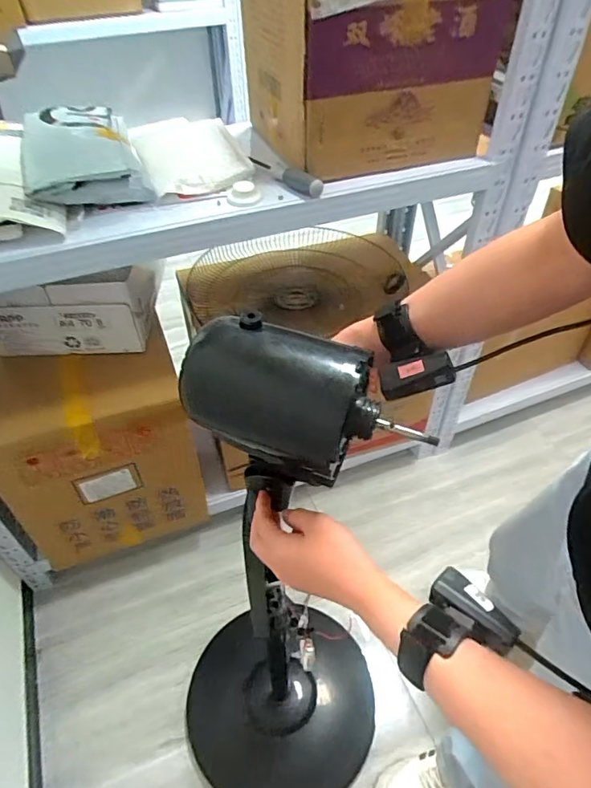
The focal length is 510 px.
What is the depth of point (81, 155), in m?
0.91
